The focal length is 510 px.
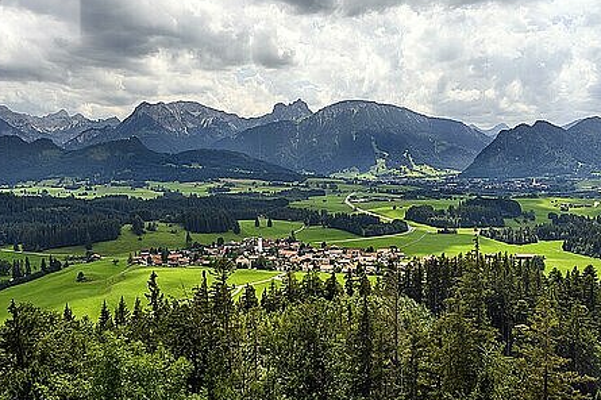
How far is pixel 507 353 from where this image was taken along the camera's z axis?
69.0 m

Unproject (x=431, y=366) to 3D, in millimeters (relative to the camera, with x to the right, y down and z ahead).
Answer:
(9310, 11944, 36795)

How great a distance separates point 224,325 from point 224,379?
3671 millimetres

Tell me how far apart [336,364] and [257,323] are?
13227 millimetres

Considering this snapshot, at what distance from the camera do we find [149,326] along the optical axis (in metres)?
39.8

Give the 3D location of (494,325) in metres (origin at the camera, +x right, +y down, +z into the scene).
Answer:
(28.08, 18.21, 75.16)

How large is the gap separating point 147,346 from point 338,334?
1412 centimetres

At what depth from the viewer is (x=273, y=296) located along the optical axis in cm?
7907

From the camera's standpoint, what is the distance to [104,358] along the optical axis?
92.9 ft

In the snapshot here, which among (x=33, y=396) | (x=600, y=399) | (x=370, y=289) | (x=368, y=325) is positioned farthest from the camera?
(x=370, y=289)

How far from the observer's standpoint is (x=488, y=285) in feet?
246

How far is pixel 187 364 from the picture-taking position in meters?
28.6

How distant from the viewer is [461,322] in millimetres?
36333

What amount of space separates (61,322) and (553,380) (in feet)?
155

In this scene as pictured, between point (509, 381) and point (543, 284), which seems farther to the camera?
point (543, 284)

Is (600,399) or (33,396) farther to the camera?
(600,399)

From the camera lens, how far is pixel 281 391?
117 ft

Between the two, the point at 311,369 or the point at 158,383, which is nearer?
the point at 158,383

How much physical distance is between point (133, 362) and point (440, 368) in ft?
70.1

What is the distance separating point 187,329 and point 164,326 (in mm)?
2928

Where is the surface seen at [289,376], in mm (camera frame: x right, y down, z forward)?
(-773, 12474, 36017)

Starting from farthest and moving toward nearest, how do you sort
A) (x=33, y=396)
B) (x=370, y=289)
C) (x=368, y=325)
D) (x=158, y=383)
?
1. (x=370, y=289)
2. (x=368, y=325)
3. (x=33, y=396)
4. (x=158, y=383)

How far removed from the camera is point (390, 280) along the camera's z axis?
4519cm
